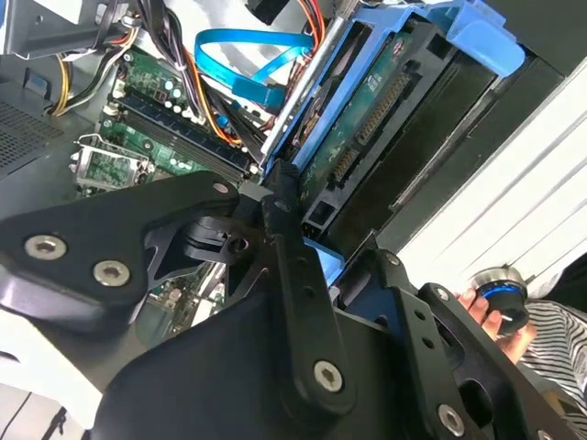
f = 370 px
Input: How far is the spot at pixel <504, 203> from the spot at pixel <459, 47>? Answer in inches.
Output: I get 14.1 inches.
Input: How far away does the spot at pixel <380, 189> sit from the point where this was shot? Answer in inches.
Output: It's about 4.7 inches away.
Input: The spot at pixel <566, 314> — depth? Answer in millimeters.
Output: That's 638 millimeters.
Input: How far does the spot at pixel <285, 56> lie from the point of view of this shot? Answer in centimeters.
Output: Close to 26.8 centimeters.
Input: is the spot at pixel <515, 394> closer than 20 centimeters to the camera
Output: Yes
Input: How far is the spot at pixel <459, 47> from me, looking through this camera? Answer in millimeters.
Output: It's about 94 millimeters away.
